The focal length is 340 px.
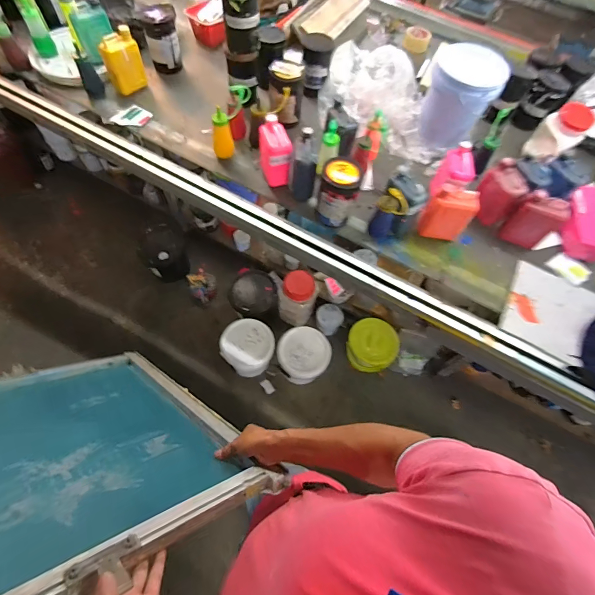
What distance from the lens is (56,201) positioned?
6.089ft

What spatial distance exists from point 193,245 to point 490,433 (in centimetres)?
158.6

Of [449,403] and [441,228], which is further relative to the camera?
[449,403]

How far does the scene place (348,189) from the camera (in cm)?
83.3

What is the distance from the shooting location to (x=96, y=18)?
3.544 feet

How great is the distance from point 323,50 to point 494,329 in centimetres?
100.4

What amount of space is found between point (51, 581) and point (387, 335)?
3.996 feet

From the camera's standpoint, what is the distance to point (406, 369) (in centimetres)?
148.4

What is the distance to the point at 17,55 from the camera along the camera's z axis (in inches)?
43.01

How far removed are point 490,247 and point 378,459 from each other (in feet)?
2.43

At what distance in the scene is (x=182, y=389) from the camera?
2.868 feet

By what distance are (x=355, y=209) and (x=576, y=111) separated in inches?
26.83

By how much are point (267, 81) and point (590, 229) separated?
41.86 inches

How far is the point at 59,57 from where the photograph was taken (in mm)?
1149

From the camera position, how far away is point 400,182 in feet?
2.81

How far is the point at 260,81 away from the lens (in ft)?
3.50

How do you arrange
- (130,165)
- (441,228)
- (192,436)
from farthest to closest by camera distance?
(130,165) → (441,228) → (192,436)

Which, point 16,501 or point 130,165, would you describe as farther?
point 130,165

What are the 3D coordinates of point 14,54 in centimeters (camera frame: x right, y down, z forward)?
(-90.6, -77.8, 108.6)

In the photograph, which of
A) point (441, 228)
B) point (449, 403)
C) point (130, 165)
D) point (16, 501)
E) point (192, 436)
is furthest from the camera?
point (449, 403)

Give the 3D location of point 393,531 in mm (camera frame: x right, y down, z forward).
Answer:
(71, 172, 249)

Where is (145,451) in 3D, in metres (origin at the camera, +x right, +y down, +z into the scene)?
(-0.299, 0.301, 0.665)
